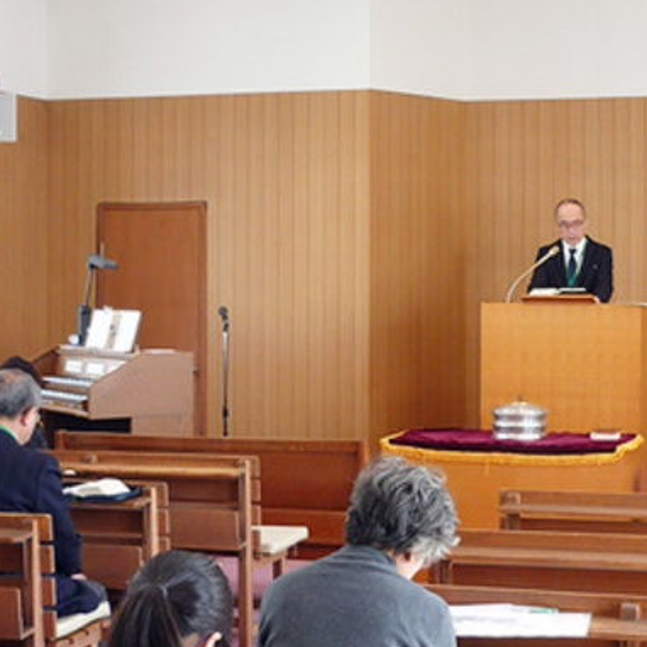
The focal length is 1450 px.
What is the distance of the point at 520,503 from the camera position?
4.67m

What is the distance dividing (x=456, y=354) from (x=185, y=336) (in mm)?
1935

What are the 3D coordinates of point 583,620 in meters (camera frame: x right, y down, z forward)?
(0.54, 0.62, 2.98)

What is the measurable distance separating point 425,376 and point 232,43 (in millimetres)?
2648

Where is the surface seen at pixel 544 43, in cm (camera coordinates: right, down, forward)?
(154, -196, 1012)

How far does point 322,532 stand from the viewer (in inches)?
277

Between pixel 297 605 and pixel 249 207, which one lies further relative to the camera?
pixel 249 207

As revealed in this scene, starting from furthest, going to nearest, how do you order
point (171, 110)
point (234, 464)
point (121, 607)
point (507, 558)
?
point (171, 110) > point (234, 464) > point (507, 558) > point (121, 607)

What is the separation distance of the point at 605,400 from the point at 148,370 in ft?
8.97

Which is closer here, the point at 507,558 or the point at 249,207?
the point at 507,558

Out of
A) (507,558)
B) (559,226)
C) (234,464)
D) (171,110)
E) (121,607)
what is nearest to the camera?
(121,607)

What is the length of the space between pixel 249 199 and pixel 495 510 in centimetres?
371

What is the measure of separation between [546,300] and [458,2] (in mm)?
3274

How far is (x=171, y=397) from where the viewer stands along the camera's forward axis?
8.83 m

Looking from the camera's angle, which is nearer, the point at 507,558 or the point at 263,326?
the point at 507,558

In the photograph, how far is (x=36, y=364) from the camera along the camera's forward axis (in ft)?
29.9

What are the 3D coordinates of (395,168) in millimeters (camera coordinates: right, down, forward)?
(490, -1053, 9875)

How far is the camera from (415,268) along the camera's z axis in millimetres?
10047

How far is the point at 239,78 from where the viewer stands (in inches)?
391

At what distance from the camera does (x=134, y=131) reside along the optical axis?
1020 cm

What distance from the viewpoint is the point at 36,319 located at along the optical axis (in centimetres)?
1038

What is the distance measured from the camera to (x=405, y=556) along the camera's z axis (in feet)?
10.1

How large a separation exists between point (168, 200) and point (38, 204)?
0.97 meters
